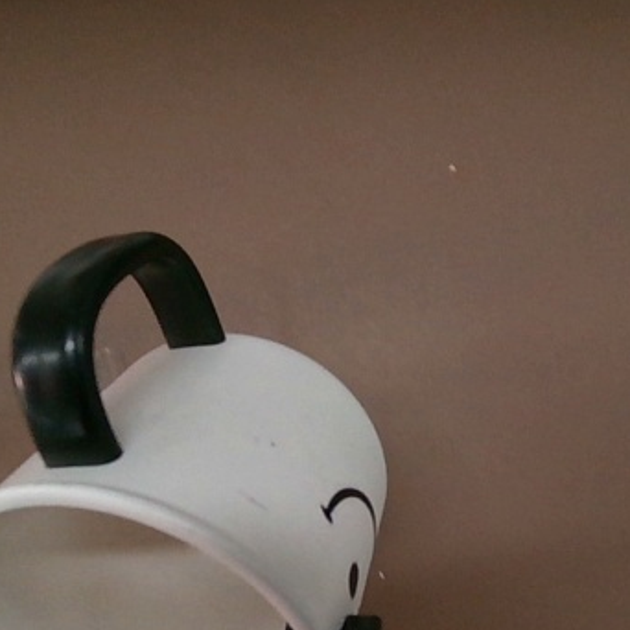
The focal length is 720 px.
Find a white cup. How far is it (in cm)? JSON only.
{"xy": [129, 577], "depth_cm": 19.4}
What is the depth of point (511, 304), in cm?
38.1
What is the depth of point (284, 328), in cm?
37.2
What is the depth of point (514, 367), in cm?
37.7
